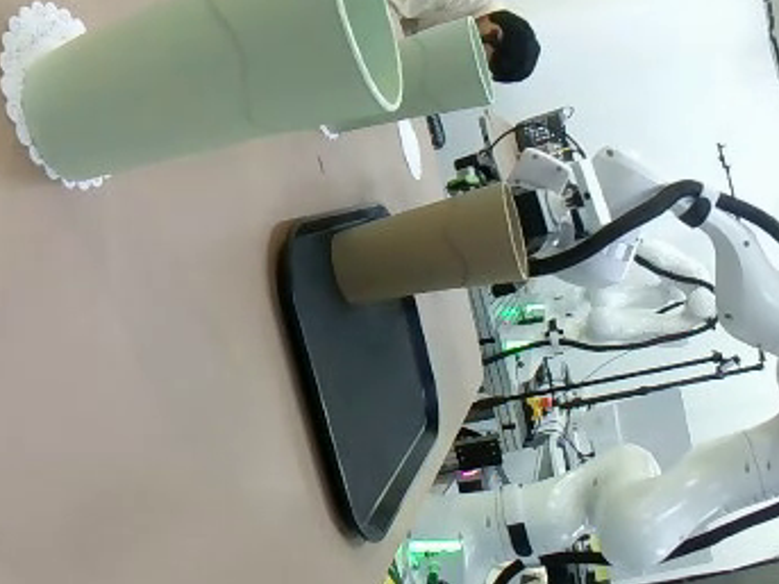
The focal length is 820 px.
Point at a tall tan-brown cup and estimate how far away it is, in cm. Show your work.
Location: (453, 242)
Endpoints: (332, 258), (520, 230)
Apparent span = √((520 − 332)² + (258 − 230)²) = 190 px
True span ≈ 16.0 cm
Distance = focal length × true span / apparent span = 820 × 16.0 / 190 = 69.1 cm
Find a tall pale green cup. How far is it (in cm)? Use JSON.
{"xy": [448, 71], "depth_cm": 70.2}
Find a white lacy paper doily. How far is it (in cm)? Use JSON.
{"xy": [39, 26], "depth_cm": 35.0}
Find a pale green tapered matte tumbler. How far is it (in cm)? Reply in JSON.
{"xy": [280, 46], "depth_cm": 28.7}
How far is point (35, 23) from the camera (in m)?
0.346
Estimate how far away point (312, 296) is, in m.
0.649
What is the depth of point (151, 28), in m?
0.305
